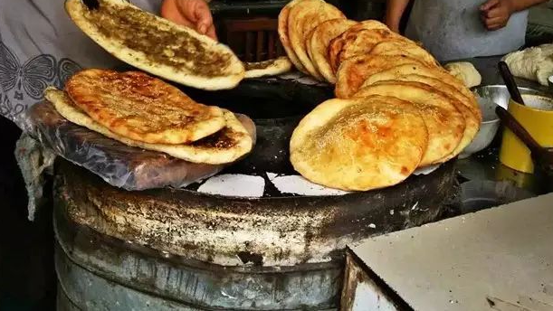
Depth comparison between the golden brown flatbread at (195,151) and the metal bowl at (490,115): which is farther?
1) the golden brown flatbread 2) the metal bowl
2) the metal bowl
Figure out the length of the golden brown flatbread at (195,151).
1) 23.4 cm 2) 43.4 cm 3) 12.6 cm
1) 23.4 cm
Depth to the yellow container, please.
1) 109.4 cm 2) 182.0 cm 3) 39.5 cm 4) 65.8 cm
1) 109.4 cm
